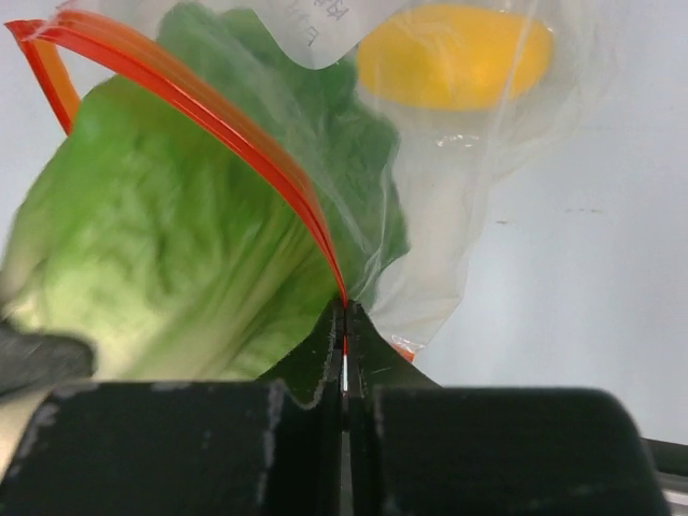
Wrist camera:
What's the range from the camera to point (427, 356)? 0.366 metres.
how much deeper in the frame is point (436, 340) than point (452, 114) 0.080 metres.
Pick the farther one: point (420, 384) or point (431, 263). Point (431, 263).
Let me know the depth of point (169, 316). 0.129 metres.
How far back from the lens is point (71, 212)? 0.124 metres.
